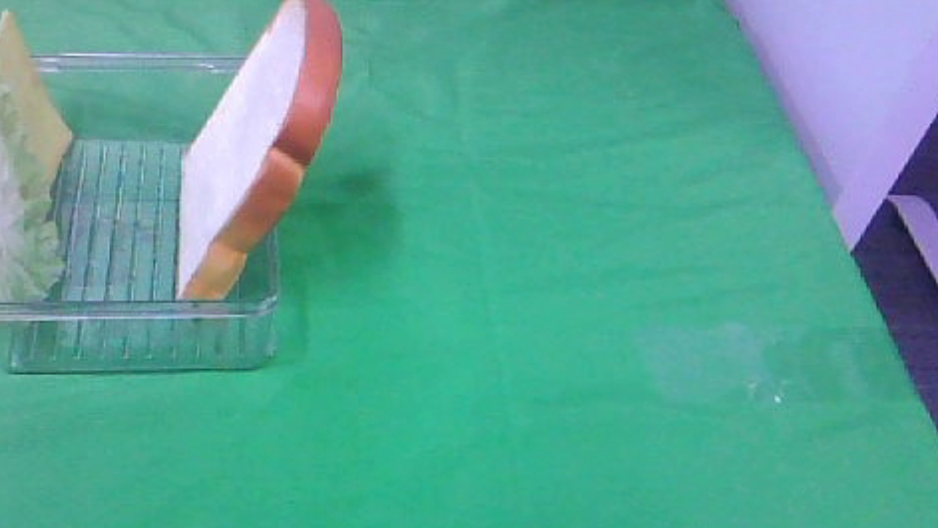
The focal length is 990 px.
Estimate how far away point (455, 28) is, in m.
0.666
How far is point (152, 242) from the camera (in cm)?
51.2
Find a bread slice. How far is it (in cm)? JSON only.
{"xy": [243, 166], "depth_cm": 44.1}
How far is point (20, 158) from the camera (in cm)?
48.4
